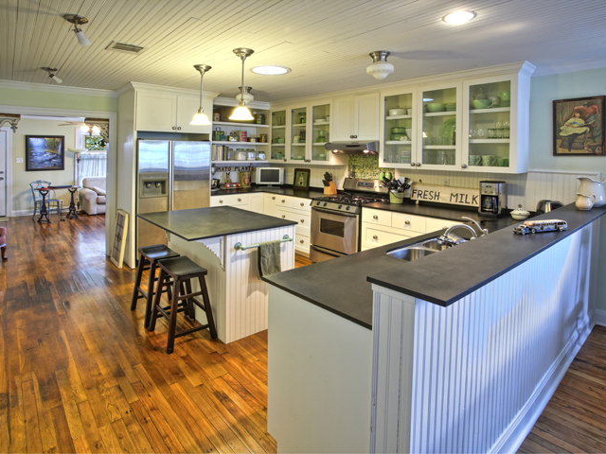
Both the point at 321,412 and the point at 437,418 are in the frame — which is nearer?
the point at 437,418

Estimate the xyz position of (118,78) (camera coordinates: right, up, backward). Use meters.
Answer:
(-2.03, 1.64, -4.32)

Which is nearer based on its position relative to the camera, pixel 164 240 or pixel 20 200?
pixel 164 240

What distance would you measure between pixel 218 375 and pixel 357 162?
3.62 meters

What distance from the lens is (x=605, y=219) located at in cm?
345

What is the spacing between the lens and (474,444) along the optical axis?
5.25 feet

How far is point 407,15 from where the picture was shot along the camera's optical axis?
7.57ft

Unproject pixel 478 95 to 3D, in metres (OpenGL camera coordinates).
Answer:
(1.68, 1.27, -3.82)

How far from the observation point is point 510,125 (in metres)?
3.57

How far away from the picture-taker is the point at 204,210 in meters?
3.79

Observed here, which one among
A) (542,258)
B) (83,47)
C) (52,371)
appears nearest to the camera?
(542,258)

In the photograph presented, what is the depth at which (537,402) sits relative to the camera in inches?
88.5

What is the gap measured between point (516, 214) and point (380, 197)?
1.75 metres

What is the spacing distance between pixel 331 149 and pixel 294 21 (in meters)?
2.76

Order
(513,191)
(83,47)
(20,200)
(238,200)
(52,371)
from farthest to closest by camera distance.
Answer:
(20,200) > (238,200) > (513,191) > (83,47) > (52,371)

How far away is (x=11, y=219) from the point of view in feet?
27.7

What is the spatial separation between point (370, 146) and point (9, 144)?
8361 mm

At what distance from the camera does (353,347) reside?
4.79 ft

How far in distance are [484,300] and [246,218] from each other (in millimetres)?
2209

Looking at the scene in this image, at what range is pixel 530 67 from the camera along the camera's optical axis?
3.53 m

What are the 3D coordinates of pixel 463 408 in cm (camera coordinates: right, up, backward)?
(59, -67, -147)

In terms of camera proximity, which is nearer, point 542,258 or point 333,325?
point 333,325

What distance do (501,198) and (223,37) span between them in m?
2.88
